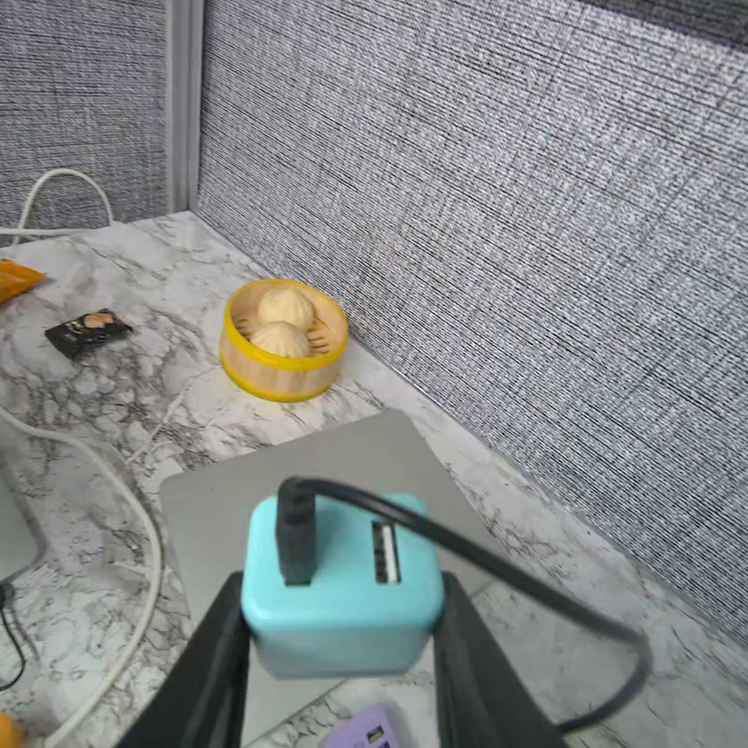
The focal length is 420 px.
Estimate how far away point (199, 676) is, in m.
0.068
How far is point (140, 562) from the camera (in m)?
0.365
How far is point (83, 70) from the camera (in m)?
0.605
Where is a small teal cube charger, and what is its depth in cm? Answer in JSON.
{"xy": [347, 624], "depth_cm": 8.1}
